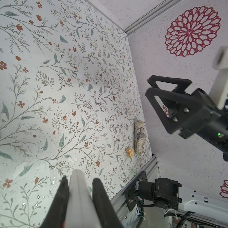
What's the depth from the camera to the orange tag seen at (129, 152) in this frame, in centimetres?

I'd estimate 56.2 centimetres.

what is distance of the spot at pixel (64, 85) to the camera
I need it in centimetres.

It's 33.7 centimetres away.

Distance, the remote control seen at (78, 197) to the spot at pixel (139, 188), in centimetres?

About 54.5 centimetres apart.

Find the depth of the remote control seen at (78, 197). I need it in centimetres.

Its depth is about 7.1 centimetres.

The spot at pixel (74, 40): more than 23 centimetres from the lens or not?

yep

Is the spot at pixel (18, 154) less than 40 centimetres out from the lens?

yep

